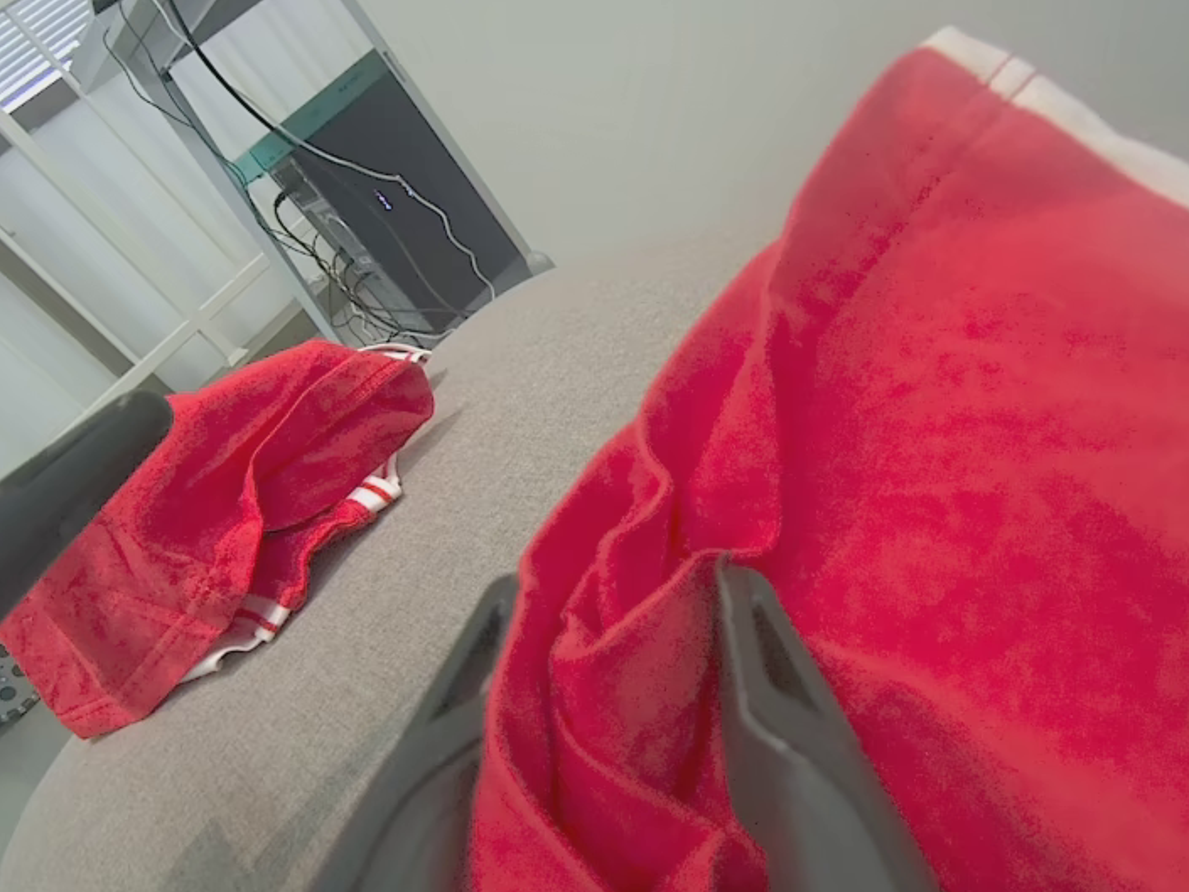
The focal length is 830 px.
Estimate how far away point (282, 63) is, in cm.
277.2
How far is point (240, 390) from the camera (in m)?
0.347
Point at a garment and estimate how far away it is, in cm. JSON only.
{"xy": [189, 553], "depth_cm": 33.1}
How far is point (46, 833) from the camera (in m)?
0.380
